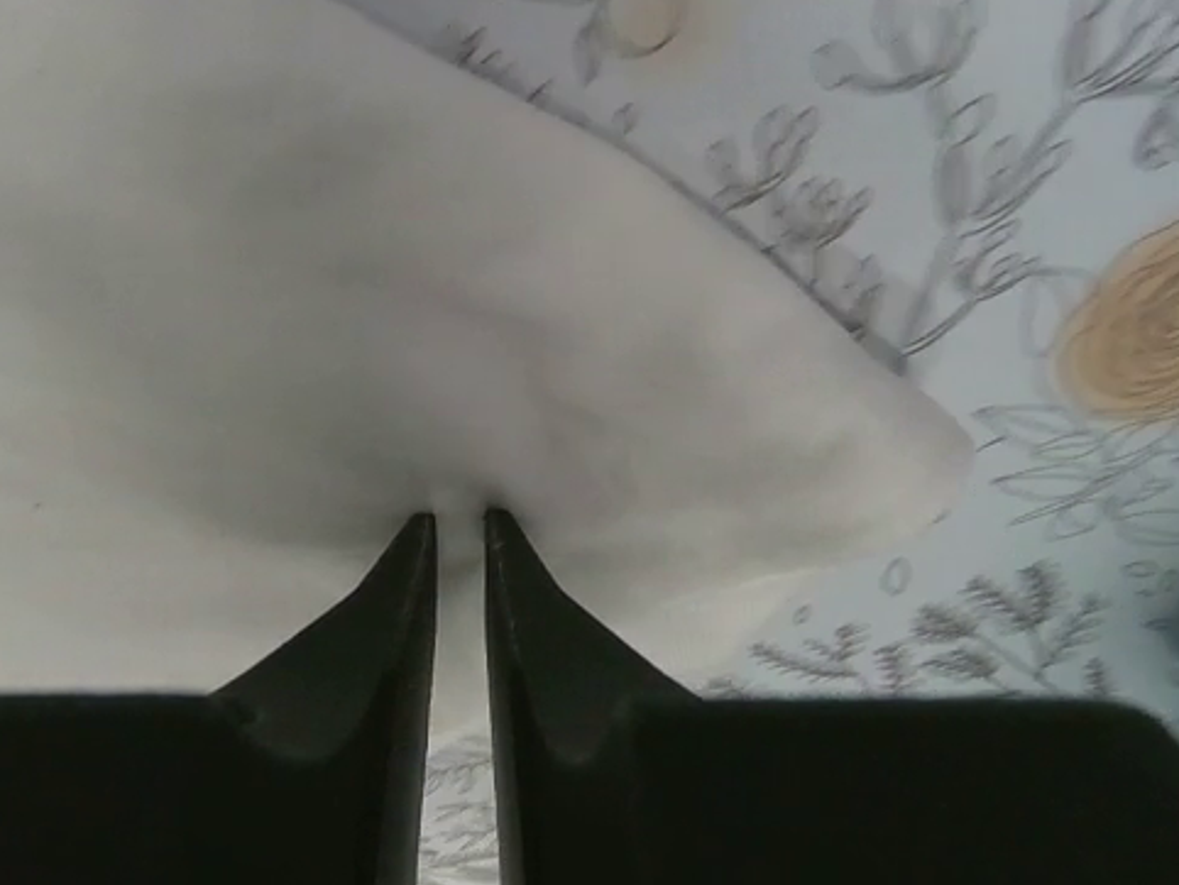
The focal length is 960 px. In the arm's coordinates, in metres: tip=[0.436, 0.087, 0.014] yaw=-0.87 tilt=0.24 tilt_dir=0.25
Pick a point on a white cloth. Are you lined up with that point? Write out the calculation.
White cloth: pixel (116, 279)
Going straight down, the gripper lands at: (458, 528)
Gap right in the picture ≈ -0.042 m
Gap up in the picture ≈ 0.048 m
Picture right, in the arm's axes = (cos(yaw), sin(yaw)) = (cos(-0.87), sin(-0.87)) = (0.645, -0.764)
Picture up, in the arm's axes = (-sin(yaw), cos(yaw)) = (0.764, 0.645)
Move = gap right × picture right + gap up × picture up = -0.042 × (0.645, -0.764) + 0.048 × (0.764, 0.645) = (0.010, 0.063) m
Goal = tip + move = (0.436, 0.087) + (0.010, 0.063) = (0.446, 0.150) m
Length of the move = √(0.010² + 0.063²) = 0.064 m
Lined up (within 0.02 m)? 0.064 ≥ 0.02, so no
